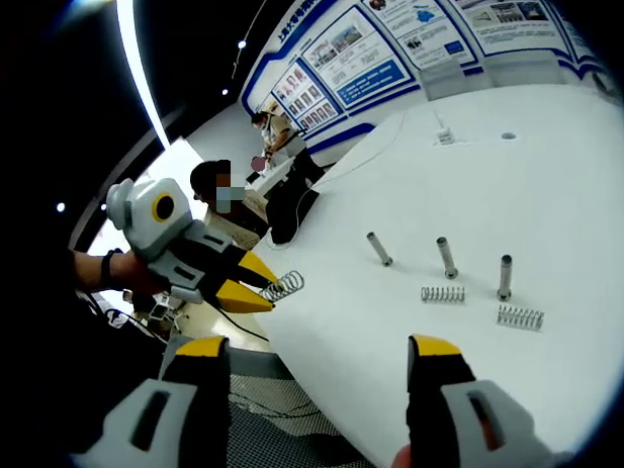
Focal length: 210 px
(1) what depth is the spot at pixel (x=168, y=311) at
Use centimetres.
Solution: It's about 302.0 cm away.
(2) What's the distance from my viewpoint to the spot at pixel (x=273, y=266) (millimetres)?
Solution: Approximately 531 mm.
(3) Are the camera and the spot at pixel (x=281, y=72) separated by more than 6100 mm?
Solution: No
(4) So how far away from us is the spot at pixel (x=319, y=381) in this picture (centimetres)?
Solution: I'd say 21.4 cm.
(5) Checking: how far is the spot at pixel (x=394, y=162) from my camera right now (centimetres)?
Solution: 53.1 cm or so.
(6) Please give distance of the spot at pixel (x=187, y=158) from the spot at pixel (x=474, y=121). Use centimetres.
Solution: Looks like 466.7 cm.
